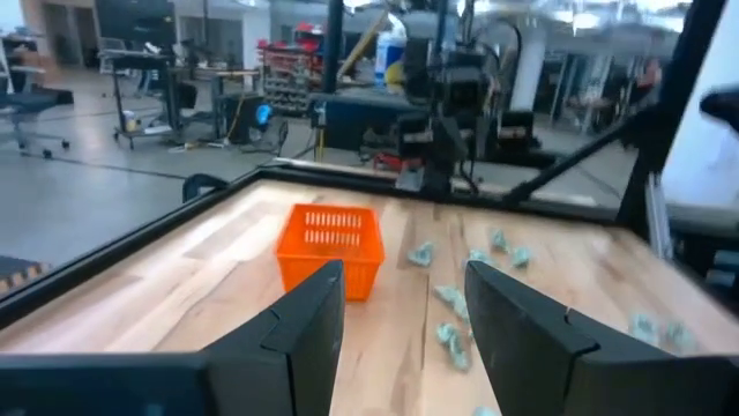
Would lining up on the basket seen at (329,231) mean heading right? Return a boolean. False
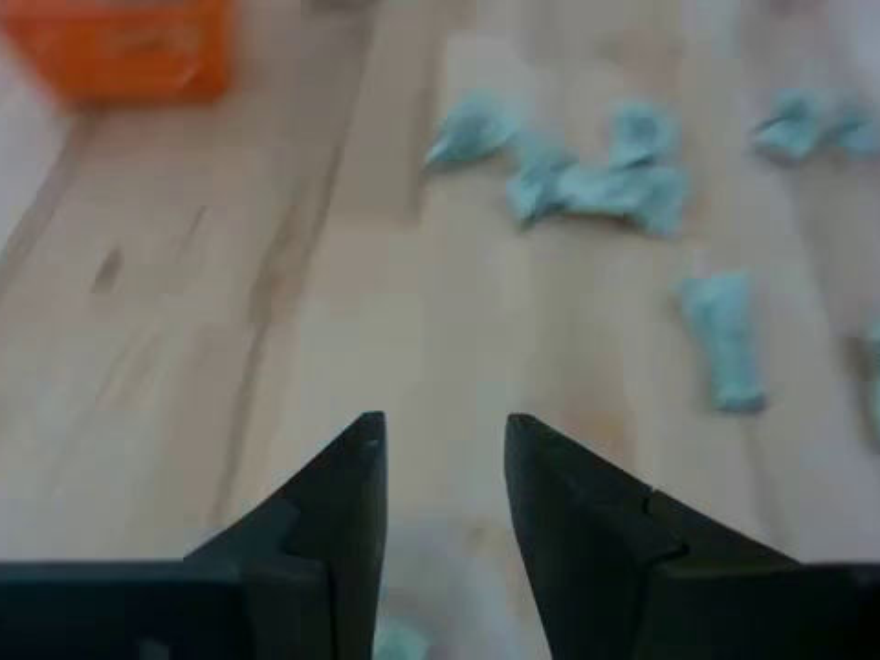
Would lining up on the basket seen at (114,52) mean heading right? Return a boolean. False
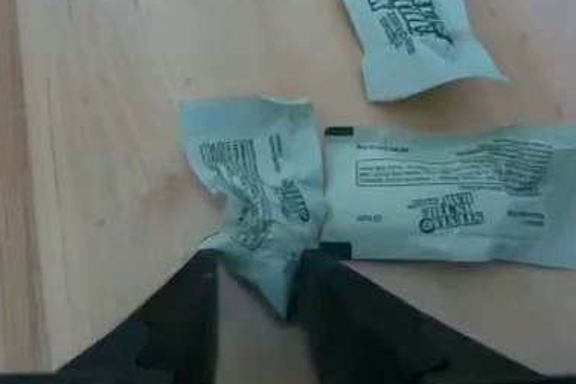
Would lining up on the pale green packet seen at (473,197) mean heading right? Return a boolean. True
